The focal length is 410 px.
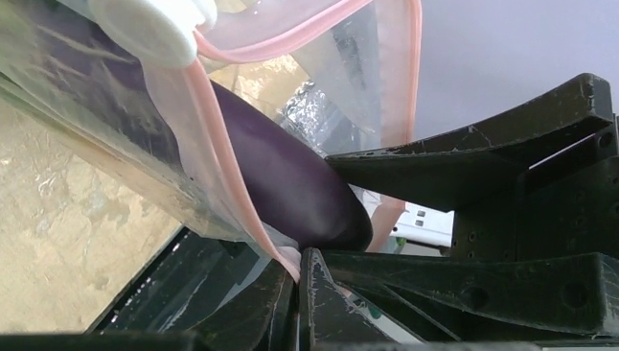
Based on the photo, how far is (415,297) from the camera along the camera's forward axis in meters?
0.172

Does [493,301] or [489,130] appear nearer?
[493,301]

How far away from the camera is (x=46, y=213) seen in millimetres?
333

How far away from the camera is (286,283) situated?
103mm

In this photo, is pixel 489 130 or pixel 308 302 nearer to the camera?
pixel 308 302

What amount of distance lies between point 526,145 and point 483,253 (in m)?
0.055

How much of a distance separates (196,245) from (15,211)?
0.191 meters

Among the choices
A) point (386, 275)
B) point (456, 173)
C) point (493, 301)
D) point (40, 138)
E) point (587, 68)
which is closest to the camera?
point (493, 301)

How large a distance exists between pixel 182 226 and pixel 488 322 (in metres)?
0.360

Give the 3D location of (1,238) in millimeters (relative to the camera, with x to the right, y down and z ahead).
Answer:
(-228, 47, 310)

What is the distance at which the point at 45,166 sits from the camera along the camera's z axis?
1.074ft

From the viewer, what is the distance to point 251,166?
0.498 ft

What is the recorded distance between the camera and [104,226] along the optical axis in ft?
1.240

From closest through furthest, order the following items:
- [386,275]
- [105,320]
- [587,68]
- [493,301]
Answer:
[493,301] < [386,275] < [105,320] < [587,68]

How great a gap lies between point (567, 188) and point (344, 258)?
0.297 feet

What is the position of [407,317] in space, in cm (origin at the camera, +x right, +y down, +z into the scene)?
(4.5, 6.4, 18.4)

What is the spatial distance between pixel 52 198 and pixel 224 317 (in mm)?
317

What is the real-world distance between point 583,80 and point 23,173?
359 mm

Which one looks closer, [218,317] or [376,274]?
[218,317]

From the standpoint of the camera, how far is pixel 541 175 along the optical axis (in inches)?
6.60

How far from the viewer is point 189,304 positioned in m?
0.471

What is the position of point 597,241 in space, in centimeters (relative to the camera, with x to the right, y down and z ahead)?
(9.7, 2.2, 13.5)

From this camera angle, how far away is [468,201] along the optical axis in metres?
0.202
